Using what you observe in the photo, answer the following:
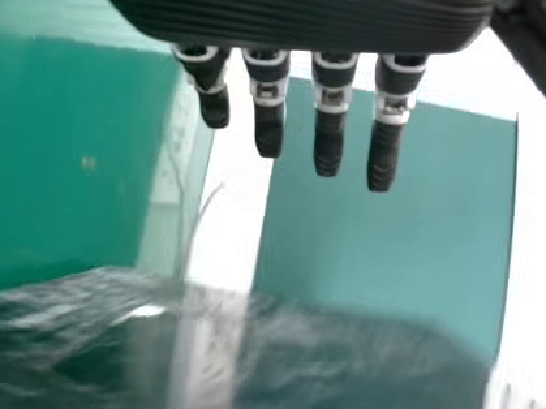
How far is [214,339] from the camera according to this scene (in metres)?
0.243

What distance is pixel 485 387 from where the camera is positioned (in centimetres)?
22.2

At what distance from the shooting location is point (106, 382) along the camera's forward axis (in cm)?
16.0

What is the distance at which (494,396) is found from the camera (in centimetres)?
20.9

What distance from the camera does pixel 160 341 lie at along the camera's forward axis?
0.220 m

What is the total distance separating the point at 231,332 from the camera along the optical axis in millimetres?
261

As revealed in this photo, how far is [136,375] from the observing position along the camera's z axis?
0.567 ft
